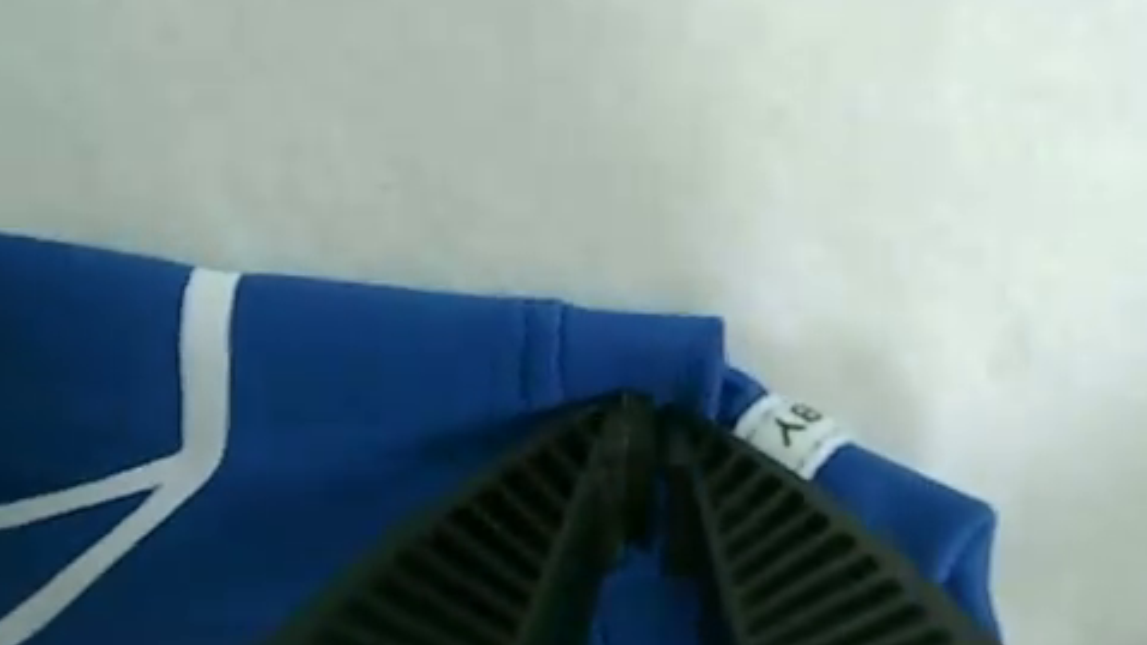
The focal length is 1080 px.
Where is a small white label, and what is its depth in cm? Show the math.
Pixel: (785, 423)
Endpoints: (751, 407), (829, 455)
Apparent span = sqrt((829 - 751)**2 + (455 - 407)**2) = 92 px
Real span ~ 1.0 cm
Distance from the camera = focal length * real span / apparent span = 1080 * 1.0 / 92 = 11.7 cm
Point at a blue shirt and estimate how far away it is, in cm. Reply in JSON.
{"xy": [332, 396], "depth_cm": 12.0}
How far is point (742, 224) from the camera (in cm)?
12.0
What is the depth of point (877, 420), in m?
0.125
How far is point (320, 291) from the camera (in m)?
0.119
